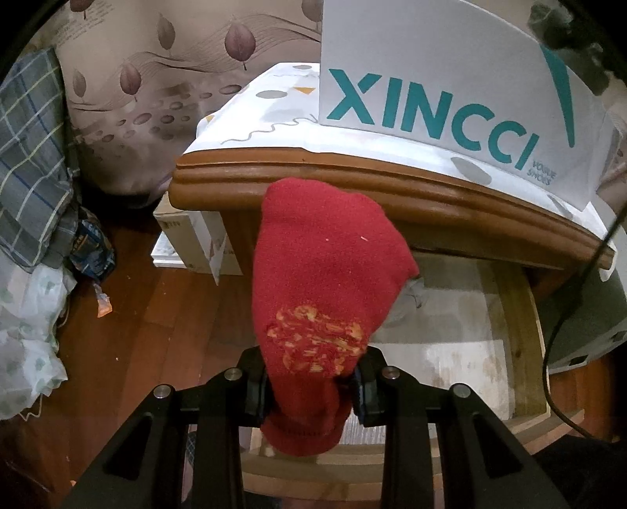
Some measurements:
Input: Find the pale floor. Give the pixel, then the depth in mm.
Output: I can't spot any pale floor.
Input: Find the white box lettered XINCCI. Give the pixel, then the depth in mm.
Output: (443, 78), 104 mm
Input: The red knitted sock is how far from the camera? Tell me briefly.
Output: Depth: 79 mm.
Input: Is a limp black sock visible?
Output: nope
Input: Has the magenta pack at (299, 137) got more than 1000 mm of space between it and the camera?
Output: The camera can't see the magenta pack from here.
